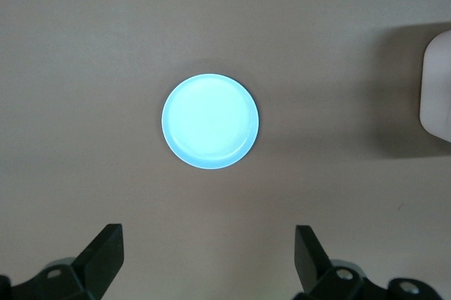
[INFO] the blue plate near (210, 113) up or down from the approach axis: up
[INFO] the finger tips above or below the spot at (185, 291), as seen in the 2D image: above
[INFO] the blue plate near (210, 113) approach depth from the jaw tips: 416 mm
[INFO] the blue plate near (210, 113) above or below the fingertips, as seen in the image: above
